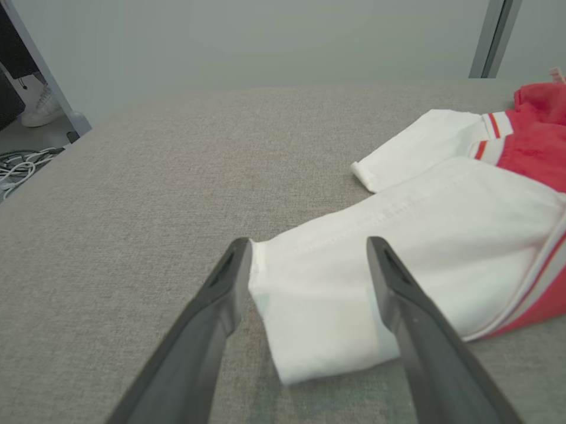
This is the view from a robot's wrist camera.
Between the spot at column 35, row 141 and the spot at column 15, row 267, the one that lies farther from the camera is the spot at column 35, row 141.
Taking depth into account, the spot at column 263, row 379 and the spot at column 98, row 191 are 21cm apart.
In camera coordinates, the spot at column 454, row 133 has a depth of 22cm.
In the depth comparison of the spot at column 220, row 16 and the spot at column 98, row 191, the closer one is the spot at column 98, row 191.
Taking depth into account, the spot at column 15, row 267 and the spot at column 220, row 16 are 59cm apart.
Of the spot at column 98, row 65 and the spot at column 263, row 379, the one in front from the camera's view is the spot at column 263, row 379.
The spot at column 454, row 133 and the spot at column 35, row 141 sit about 186cm from each other.
